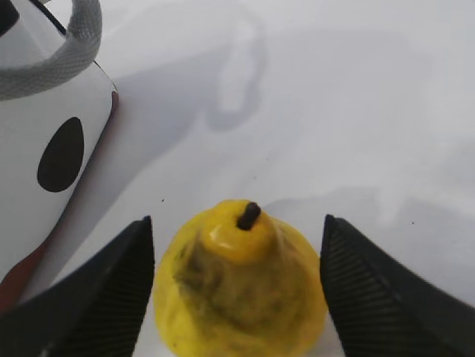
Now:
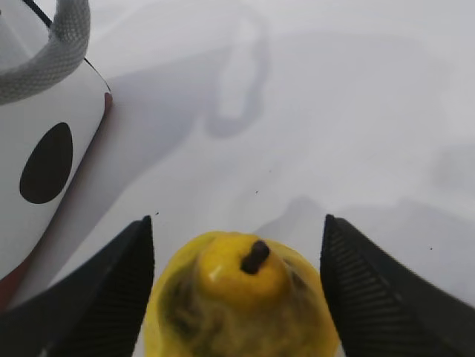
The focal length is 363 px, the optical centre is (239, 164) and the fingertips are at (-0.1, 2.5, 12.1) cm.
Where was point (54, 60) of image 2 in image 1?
[72, 56]
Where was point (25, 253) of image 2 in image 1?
[38, 242]
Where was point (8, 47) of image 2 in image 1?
[26, 47]
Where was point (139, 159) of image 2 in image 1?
[144, 152]
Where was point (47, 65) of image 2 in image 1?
[66, 60]
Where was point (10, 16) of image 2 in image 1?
[27, 20]
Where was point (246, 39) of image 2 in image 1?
[244, 38]
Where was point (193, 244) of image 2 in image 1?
[195, 219]
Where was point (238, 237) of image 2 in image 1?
[234, 201]
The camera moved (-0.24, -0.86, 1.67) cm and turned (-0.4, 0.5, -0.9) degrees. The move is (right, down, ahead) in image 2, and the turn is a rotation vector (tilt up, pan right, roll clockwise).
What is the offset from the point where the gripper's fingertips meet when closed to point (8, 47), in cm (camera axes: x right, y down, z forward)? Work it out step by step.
Match in image 1: (26, 47)
Lens distortion: small
With the camera's turn undone = (26, 47) rotated by (0.4, -0.5, 0.9) degrees = (23, 40)
Disparity in x = 23 − 8 = 15 px
Pixels from centre = 23 − 239 = -216 px
Depth = (focal length × move right − pixels from centre × move ahead) ÷ disparity = (363 × (-0.24) − (-216) × 1.67) ÷ 15 = (-87.12 − (-360.72)) ÷ 15 = 273.6 ÷ 15 = 18.2 cm
Right of the camera = (x − centre x) × depth ÷ focal length = (8 − 239) × 18.2 ÷ 363 = -11.6 cm
Down from the camera = (y − centre y) × depth ÷ focal length = (47 − 164) × 18.2 ÷ 363 = -5.9 cm
Offset = (right, down, depth) − fingertips = (-11.6, -5.9, 18.2) − (-0.1, 2.5, 12.1) = (-11.5, -8.4, 6.1) cm
If I closed now, would that point be between the fingertips? no
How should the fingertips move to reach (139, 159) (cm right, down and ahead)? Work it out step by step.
Match in image 1: (144, 152)
Lens distortion: small
With the camera's turn undone = (144, 152) rotated by (0.4, -0.5, 0.9) degrees = (141, 148)
Disparity in y = 148 − 159 = -11 px
Pixels from centre = 148 − 164 = -16 px
Depth = (focal length × move down − pixels from centre × move ahead) ÷ disparity = (363 × (-0.86) − (-16) × 1.67) ÷ (-11) = (-312.18 − (-26.72)) ÷ (-11) = -285.46 ÷ (-11) = 26.0 cm
Right of the camera = (x − centre x) × depth ÷ focal length = (139 − 239) × 26.0 ÷ 363 = -7.2 cm
Down from the camera = (y − centre y) × depth ÷ focal length = (159 − 164) × 26.0 ÷ 363 = -0.4 cm
Offset = (right, down, depth) − fingertips = (-7.2, -0.4, 26.0) − (-0.1, 2.5, 12.1) = (-7.1, -2.9, 13.9) cm
If I closed now, would that point be between the fingertips? no
